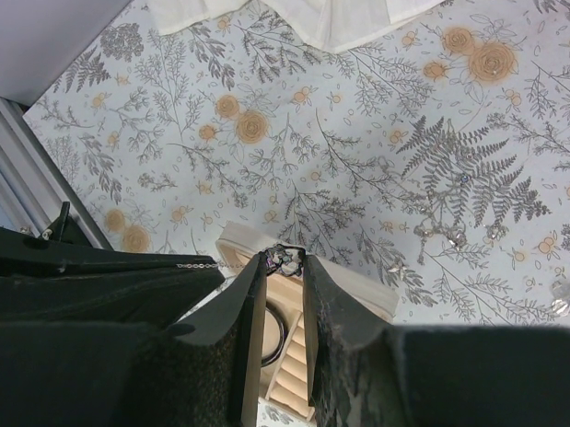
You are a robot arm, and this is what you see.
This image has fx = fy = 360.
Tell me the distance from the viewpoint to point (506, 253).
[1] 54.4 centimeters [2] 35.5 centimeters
[2] 35.5 centimeters
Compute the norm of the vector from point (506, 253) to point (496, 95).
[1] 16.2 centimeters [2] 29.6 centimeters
[1] 16.2 centimeters
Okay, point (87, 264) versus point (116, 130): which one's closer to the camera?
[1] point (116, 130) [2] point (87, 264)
[2] point (87, 264)
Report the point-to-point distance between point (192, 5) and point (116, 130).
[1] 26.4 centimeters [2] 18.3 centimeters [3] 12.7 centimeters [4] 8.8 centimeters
[2] 18.3 centimeters
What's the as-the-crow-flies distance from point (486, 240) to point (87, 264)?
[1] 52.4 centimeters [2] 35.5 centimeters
[2] 35.5 centimeters
